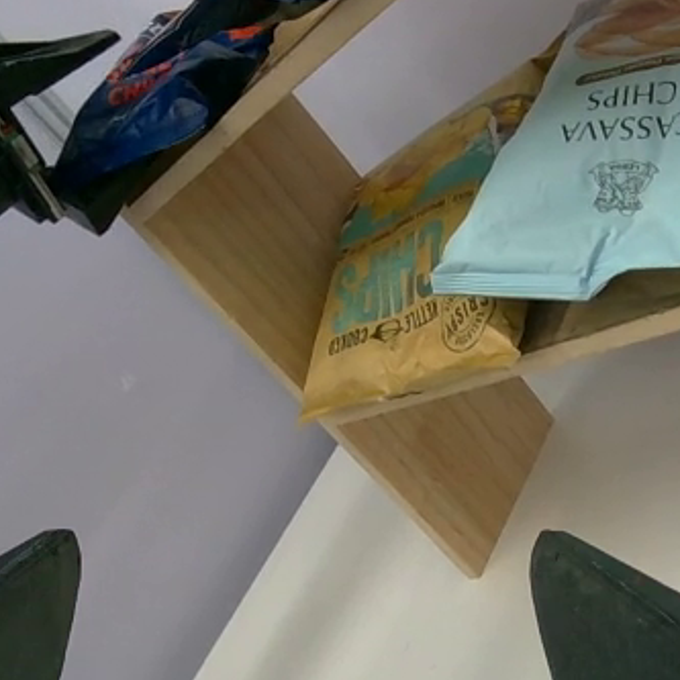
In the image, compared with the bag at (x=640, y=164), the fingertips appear lower.
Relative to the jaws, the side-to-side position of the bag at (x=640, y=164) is 16.2 centimeters right.
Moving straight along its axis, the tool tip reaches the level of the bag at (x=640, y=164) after 27.0 centimeters.
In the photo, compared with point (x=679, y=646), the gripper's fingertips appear higher.
